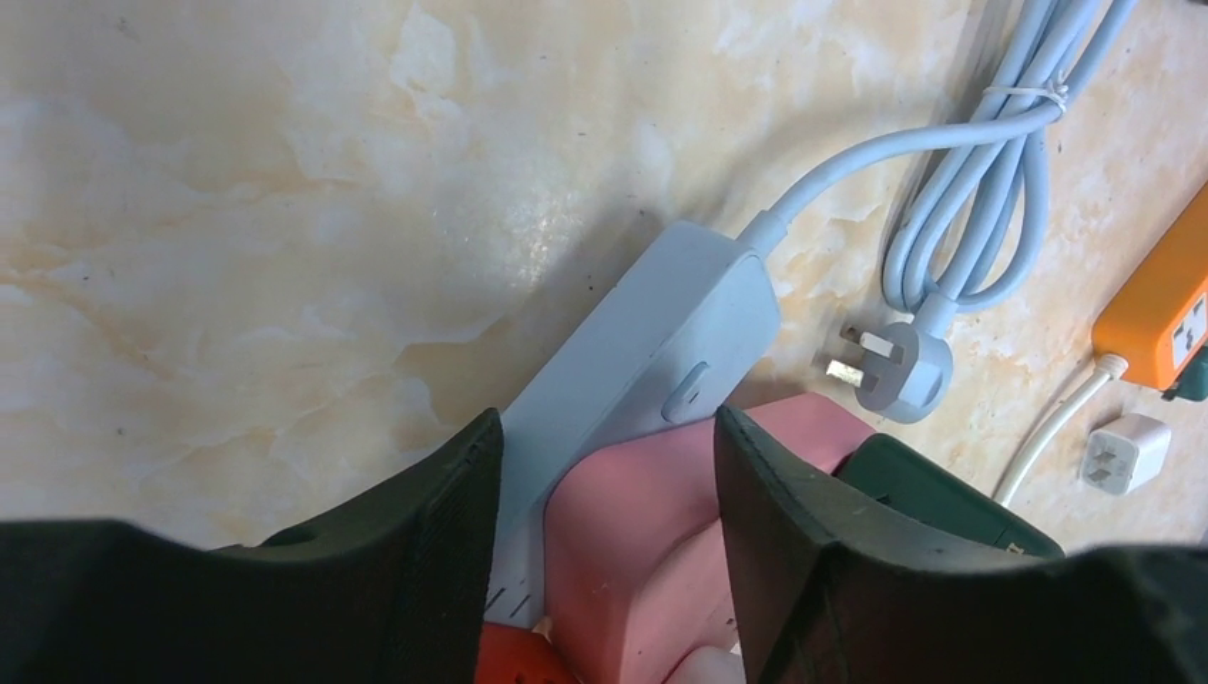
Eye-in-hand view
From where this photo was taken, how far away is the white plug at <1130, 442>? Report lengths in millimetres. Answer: It's about 373 mm away.
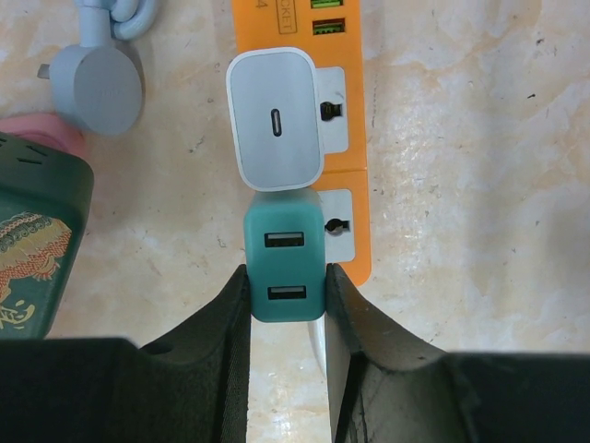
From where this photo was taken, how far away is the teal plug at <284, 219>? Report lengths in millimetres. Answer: It's about 125 mm away.
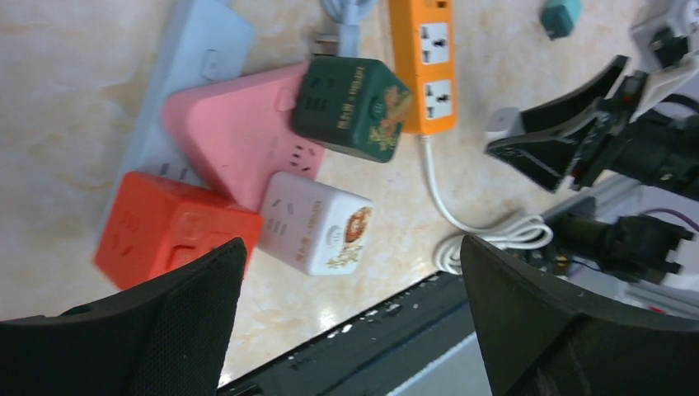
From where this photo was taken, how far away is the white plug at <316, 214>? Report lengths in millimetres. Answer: It's about 216 mm away.
